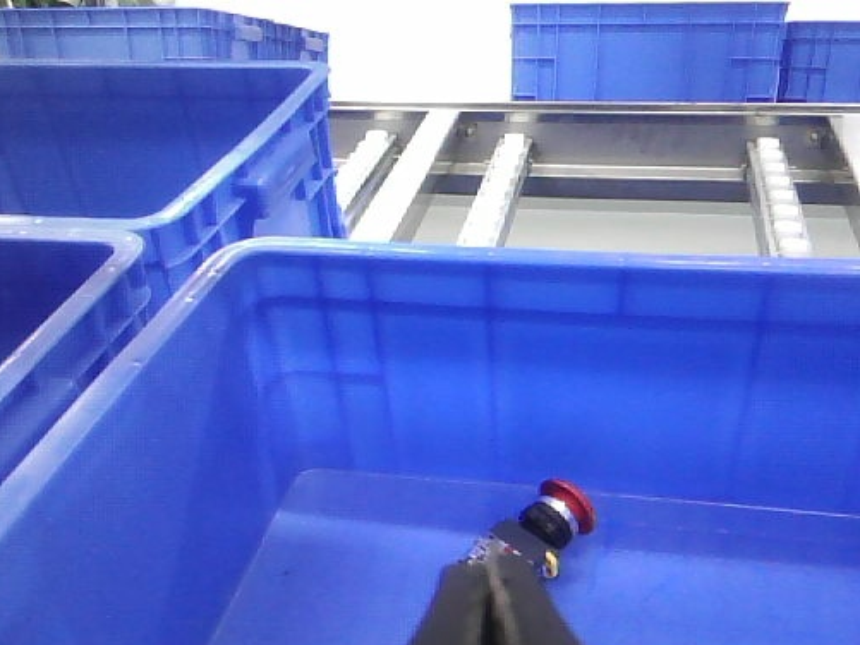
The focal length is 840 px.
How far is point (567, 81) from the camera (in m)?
1.398
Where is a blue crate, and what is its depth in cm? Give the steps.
Pixel: (598, 50)
Opposite edges: (514, 51), (780, 51)
Span in the image = 780 − 514 = 266 px
Physical span ≈ 41.7 cm
Distance from the camera = focal length × physical span ÷ span in the image = 840 × 41.7 ÷ 266 = 131.7 cm
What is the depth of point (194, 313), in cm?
41.0
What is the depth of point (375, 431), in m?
0.516
